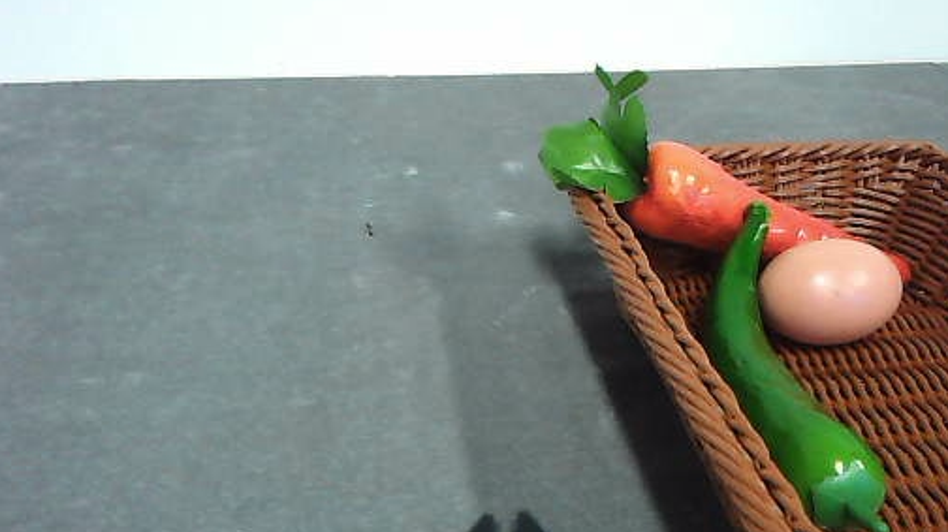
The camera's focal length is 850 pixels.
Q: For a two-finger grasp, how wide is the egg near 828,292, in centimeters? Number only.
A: 5.7
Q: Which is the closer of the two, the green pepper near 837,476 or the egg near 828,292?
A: green pepper
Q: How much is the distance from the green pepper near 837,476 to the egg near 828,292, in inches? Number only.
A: 4.5
